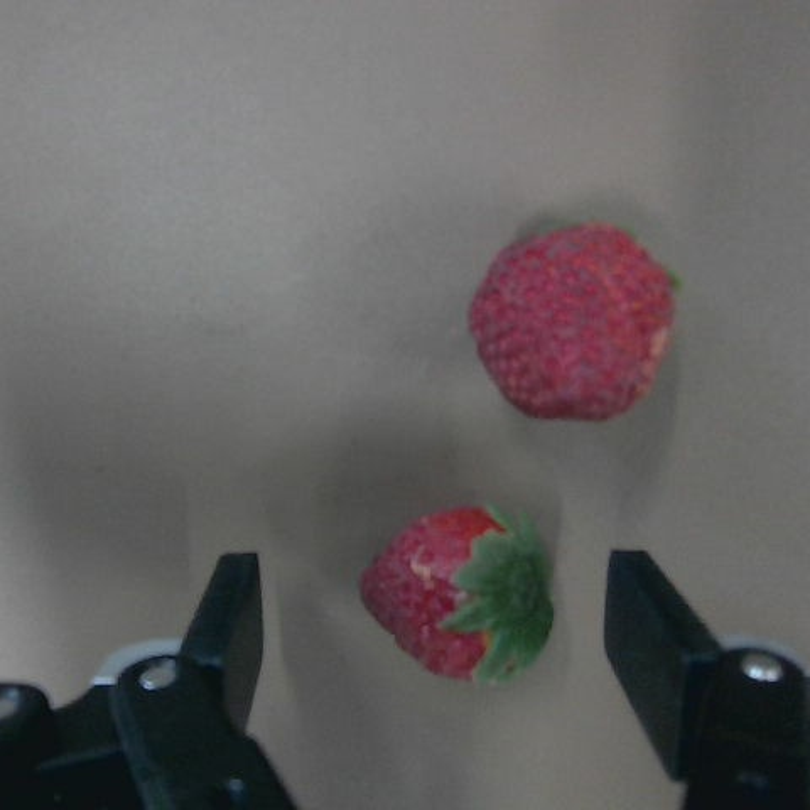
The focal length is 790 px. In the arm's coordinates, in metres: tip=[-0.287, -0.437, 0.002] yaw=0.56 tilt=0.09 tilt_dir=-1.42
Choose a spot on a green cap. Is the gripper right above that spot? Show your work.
Green cap: pixel (508, 586)
Spot straight below the gripper: (435, 592)
Offset right in the picture ~ 0.012 m
Offset up in the picture ~ 0.014 m
Picture right, in the arm's axes = (cos(yaw), sin(yaw)) = (cos(0.56), sin(0.56)) = (0.847, 0.531)
Picture up, in the arm's axes = (-sin(yaw), cos(yaw)) = (-0.531, 0.847)
Move = offset right * picture right + offset up * picture up = 0.012 * (0.847, 0.531) + 0.014 * (-0.531, 0.847) = (0.003, 0.018) m
New position = tip + move = (-0.287, -0.437) + (0.003, 0.018) = (-0.284, -0.419) m
Length of the move = sqrt(0.003**2 + 0.018**2) = 0.018 m
Lined up (within 0.02 m)? 0.018 < 0.02, so yes
